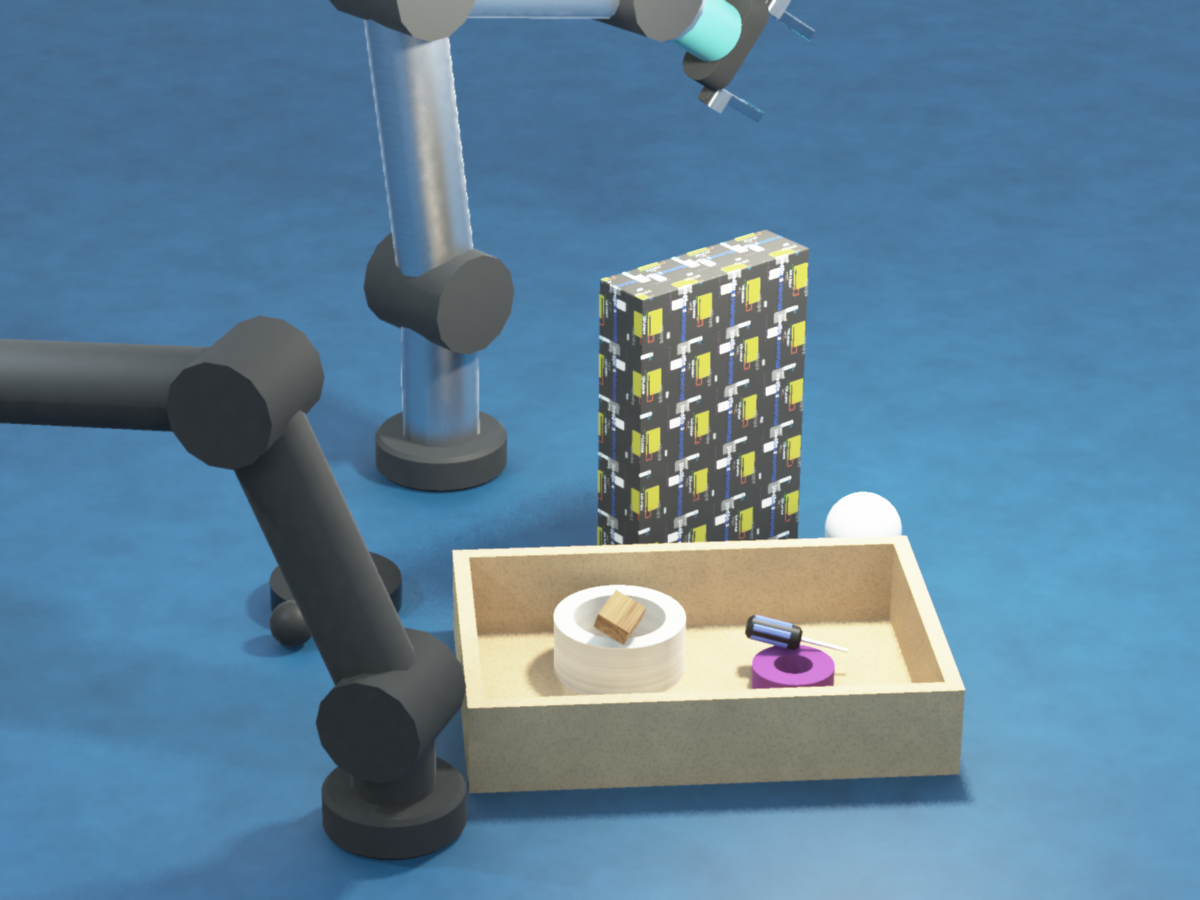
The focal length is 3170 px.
The nearer to the camera, of the point at 415,395 and the point at 347,715, is the point at 347,715.
For the point at 684,545 versus the point at 207,355, closer to the camera is the point at 207,355.
From where the picture was taken, the block seen at 619,617 is about 2.52 m away.
From the point at 207,355 to the point at 1039,558 it is 0.88 m.
Seen from the camera, the point at 962,714 lies at a depth of 2.43 m.
The ball seen at 289,625 is at a depth of 2.61 m.
